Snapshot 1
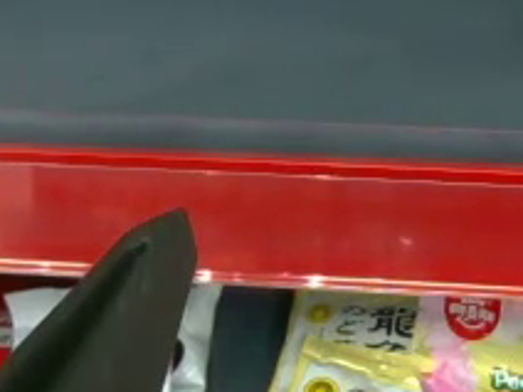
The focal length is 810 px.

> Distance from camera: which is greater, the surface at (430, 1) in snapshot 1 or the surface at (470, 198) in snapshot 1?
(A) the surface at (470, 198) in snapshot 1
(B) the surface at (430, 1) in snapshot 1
(B)
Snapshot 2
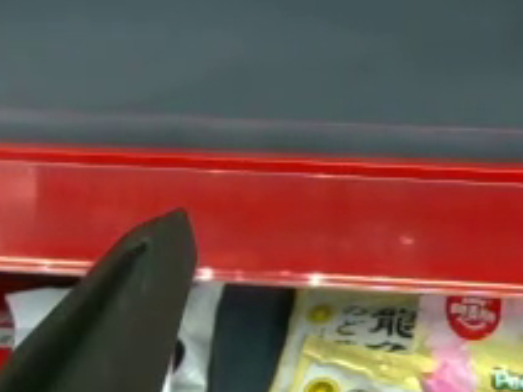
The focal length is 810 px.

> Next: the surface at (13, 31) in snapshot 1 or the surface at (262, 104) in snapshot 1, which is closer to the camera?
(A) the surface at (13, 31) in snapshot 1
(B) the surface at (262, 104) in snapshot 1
(B)
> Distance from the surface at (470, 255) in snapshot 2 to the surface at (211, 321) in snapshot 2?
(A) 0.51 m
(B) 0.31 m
(A)
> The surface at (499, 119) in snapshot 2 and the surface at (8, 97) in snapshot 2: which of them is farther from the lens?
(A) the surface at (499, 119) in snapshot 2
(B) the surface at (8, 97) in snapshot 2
(B)
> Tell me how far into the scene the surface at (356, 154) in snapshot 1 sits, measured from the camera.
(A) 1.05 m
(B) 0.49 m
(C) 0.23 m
(C)
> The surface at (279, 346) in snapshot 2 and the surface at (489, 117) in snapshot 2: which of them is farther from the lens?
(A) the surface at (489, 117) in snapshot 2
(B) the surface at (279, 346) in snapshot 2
(B)
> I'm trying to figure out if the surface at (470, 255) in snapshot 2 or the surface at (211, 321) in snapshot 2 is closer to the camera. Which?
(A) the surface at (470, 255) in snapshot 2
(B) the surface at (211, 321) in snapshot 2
(A)
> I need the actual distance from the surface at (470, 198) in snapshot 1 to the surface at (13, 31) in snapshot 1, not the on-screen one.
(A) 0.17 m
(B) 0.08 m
(A)
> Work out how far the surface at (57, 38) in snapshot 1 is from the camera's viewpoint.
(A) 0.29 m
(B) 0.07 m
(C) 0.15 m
(A)
